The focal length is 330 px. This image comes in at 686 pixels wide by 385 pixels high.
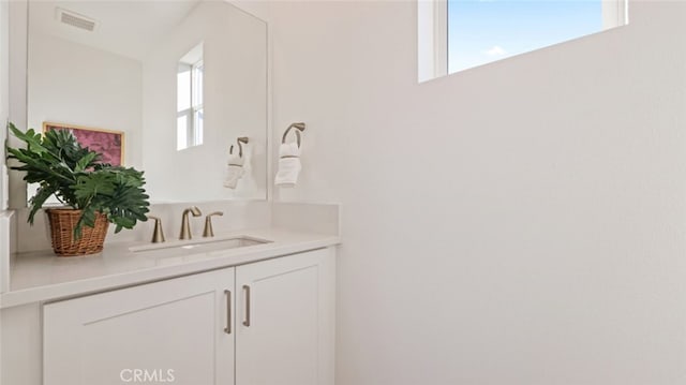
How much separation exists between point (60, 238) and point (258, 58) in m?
1.26

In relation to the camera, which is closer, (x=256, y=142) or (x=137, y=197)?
(x=137, y=197)

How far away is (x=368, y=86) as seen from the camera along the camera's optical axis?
1381mm

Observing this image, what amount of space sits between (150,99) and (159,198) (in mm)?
423

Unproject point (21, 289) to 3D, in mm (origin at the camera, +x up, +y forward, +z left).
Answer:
(-213, 717, 708)

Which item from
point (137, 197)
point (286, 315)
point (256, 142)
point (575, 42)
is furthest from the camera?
point (256, 142)

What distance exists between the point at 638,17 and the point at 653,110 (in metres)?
0.23

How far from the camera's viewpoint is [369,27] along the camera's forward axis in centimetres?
138

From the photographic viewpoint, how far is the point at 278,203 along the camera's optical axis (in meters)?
1.81

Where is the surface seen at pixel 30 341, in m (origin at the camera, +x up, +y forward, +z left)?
(-0.34, 0.73, 0.71)

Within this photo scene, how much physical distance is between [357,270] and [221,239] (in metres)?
0.65

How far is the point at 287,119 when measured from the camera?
1.75m

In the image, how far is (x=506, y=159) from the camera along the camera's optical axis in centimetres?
101

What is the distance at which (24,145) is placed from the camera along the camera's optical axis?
108 centimetres

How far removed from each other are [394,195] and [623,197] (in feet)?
2.24

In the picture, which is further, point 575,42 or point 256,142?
point 256,142

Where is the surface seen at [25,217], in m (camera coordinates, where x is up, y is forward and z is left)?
(-0.08, 1.09, 1.07)

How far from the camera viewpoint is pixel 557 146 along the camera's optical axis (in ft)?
2.99

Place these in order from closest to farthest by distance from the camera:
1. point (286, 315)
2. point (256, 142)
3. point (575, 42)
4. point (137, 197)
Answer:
1. point (575, 42)
2. point (137, 197)
3. point (286, 315)
4. point (256, 142)

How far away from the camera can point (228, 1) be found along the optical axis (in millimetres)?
1673

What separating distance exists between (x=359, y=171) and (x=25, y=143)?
118 centimetres

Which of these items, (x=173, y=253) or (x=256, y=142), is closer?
(x=173, y=253)

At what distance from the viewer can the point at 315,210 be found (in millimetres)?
1578
